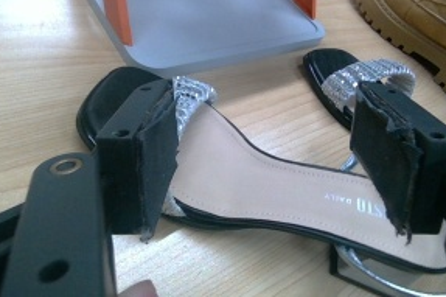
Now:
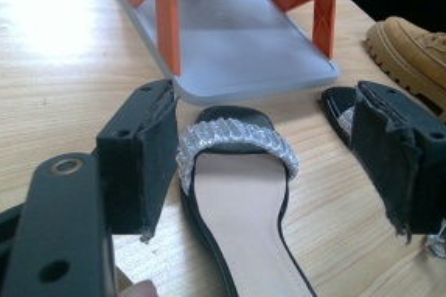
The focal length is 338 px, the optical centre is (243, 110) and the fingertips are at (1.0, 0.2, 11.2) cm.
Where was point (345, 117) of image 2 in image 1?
[329, 83]
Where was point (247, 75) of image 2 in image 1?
[216, 41]
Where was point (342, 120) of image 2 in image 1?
[326, 86]
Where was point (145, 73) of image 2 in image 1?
[91, 45]
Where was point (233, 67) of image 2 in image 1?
[199, 33]
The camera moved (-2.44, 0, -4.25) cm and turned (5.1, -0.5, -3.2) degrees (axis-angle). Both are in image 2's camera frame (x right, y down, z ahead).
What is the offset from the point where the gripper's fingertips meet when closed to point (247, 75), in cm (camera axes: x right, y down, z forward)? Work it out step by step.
Same point in image 1: (216, 41)
Lens distortion: small
Corrected for the turn = (216, 41) rotated by (-5.1, 0.5, 3.2) degrees = (222, 71)
Parallax in x = 222 - 247 = -25 px
Pixels from centre = 222 - 243 = -21 px
Depth = (focal length · move right - pixels from centre · move ahead) / parallax = (338 · (-2.44) - (-21) · (-4.25)) / (-25) = (-824.72 - 89.25) / (-25) = -913.97 / (-25) = 36.6 cm
Right of the camera = (x - centre x) · depth / focal length = (247 - 243) · 36.6 / 338 = 0.4 cm
Down from the camera = (y - centre y) · depth / focal length = (75 - 110) · 36.6 / 338 = -3.8 cm
From the fingertips = (right, down, depth) - fingertips = (0.4, -3.8, 36.6) - (1.0, 0.2, 11.2) = (-0.6, -4.0, 25.4) cm
If I closed now, would that point be between the fingertips? no
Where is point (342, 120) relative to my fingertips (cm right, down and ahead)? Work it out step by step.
Same point in image 1: (326, 86)
Lens distortion: small
Corrected for the turn = (326, 86) rotated by (-5.1, 0.5, 3.2) degrees = (329, 121)
Parallax in x = 329 - 342 = -13 px
Pixels from centre = 329 - 243 = 86 px
Depth = (focal length · move right - pixels from centre · move ahead) / parallax = (338 · (-2.44) - 86 · (-4.25)) / (-13) = (-824.72 - (-365.5)) / (-13) = -459.22 / (-13) = 35.3 cm
Right of the camera = (x - centre x) · depth / focal length = (342 - 243) · 35.3 / 338 = 10.3 cm
Down from the camera = (y - centre y) · depth / focal length = (120 - 110) · 35.3 / 338 = 1.0 cm
From the fingertips = (right, down, depth) - fingertips = (10.3, 1.0, 35.3) - (1.0, 0.2, 11.2) = (9.3, 0.8, 24.1) cm
If I closed now, would that point be between the fingertips? no
